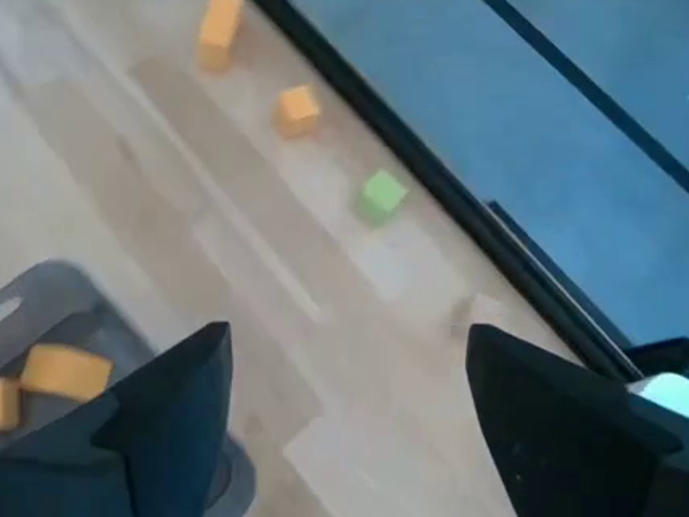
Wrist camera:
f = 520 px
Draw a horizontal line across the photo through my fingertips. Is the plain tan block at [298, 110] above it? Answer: yep
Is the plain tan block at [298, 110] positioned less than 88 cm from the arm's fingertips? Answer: yep
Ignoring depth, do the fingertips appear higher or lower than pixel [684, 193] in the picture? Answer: lower
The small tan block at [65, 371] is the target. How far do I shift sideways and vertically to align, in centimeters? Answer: 17.0 cm to the left; 13.7 cm down
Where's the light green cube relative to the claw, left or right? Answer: right
